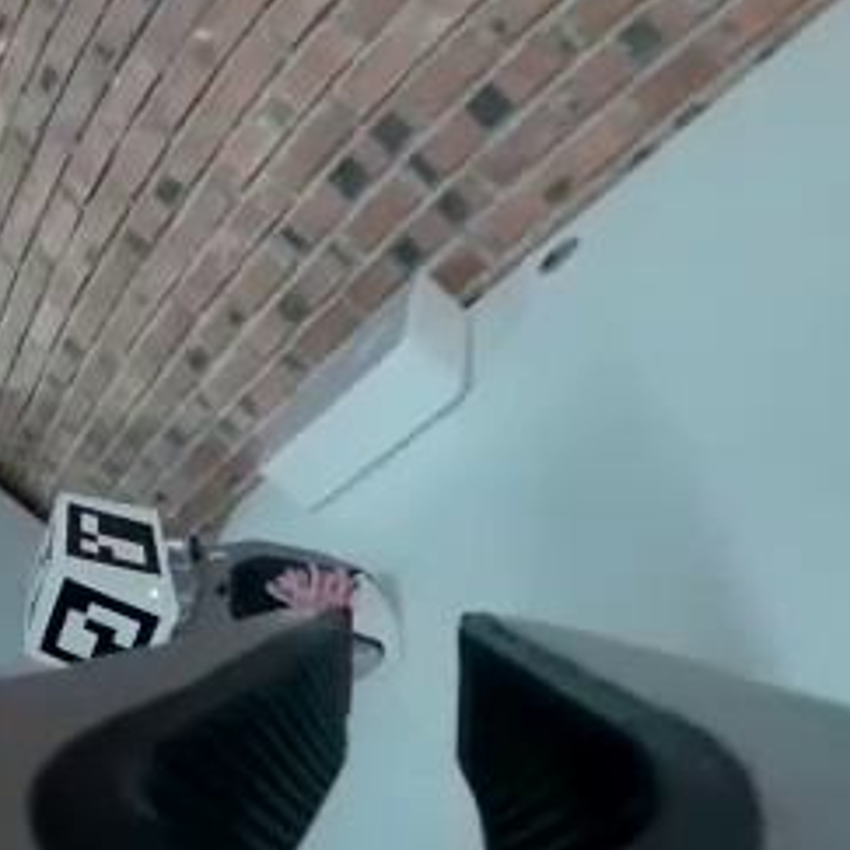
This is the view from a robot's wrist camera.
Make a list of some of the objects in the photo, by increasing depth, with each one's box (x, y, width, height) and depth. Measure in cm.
black and white marker cube: [24, 493, 154, 172], 21.4 cm
white box: [262, 276, 207, 235], 49.7 cm

